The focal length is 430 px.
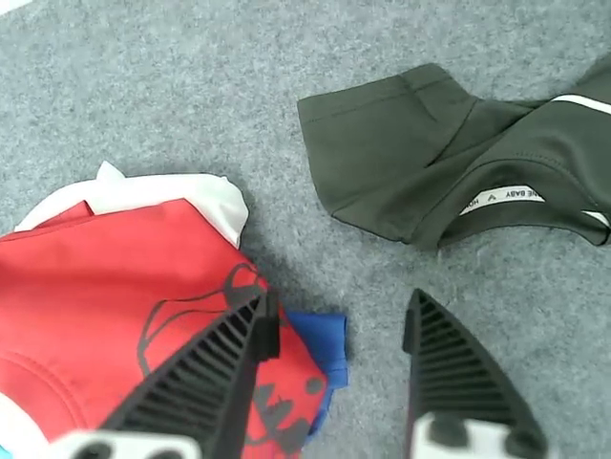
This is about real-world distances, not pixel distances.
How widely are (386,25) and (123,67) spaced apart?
0.730ft

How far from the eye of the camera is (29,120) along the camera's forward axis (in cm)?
37.8

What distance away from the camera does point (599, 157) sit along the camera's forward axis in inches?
9.78

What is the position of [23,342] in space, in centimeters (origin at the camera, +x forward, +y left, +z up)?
(20.8, 13.5, -5.4)

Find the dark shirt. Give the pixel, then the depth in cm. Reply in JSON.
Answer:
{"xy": [410, 163], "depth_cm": 31.0}

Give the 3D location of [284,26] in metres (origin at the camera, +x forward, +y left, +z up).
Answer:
(0.354, 0.016, 0.166)

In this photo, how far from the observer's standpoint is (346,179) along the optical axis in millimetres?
319

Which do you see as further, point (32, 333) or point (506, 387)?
point (32, 333)

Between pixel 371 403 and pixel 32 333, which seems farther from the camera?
pixel 371 403

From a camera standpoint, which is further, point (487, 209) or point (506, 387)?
point (487, 209)

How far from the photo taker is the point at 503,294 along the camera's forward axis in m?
0.29

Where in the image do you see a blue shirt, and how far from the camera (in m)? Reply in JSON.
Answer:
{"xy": [324, 345], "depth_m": 0.276}

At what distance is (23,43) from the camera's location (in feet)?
1.30

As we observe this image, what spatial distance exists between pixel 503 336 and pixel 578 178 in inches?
4.26

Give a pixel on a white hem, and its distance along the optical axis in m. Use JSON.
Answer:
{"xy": [163, 190], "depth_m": 0.281}

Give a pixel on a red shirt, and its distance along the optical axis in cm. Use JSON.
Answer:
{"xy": [115, 277], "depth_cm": 24.2}

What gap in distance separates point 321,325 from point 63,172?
0.827ft

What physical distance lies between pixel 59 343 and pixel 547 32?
14.72 inches

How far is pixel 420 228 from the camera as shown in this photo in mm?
292

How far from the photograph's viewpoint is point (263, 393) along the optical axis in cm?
22.3

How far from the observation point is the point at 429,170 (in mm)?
295
